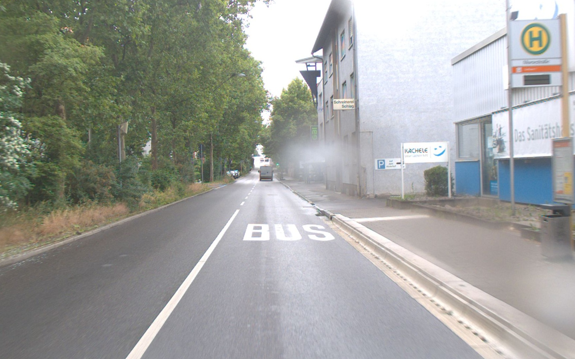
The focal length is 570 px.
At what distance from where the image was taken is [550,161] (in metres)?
15.4

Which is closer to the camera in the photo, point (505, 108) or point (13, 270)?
point (13, 270)

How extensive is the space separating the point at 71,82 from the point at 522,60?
11.9m

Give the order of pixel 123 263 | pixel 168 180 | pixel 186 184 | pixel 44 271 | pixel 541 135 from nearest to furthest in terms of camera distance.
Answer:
pixel 44 271 → pixel 123 263 → pixel 541 135 → pixel 168 180 → pixel 186 184

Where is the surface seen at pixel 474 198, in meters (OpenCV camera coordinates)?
(6.57, 0.64, 20.10)

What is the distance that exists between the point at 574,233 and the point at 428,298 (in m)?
3.98

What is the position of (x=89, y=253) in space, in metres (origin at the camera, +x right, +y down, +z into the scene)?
(-3.87, 1.38, 11.16)

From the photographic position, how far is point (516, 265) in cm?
781

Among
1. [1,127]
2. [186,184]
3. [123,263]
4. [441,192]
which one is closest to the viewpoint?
[123,263]

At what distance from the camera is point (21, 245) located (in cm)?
1116

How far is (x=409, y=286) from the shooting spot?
7.66m

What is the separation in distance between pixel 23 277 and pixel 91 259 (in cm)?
162

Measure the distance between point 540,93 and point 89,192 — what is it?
1352cm

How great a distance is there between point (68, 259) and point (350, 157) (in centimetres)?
2267

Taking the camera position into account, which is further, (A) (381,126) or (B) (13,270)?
(A) (381,126)

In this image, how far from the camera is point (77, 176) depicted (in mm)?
17713

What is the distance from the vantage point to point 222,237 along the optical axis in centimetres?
1329

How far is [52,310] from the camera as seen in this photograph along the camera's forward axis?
651cm

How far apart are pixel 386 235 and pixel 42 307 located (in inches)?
288

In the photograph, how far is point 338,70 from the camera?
1358 inches

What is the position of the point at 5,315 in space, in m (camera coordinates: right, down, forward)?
(-3.11, 1.43, 6.29)

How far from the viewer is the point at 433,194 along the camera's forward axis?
21.9 m

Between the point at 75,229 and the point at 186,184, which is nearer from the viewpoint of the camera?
the point at 75,229
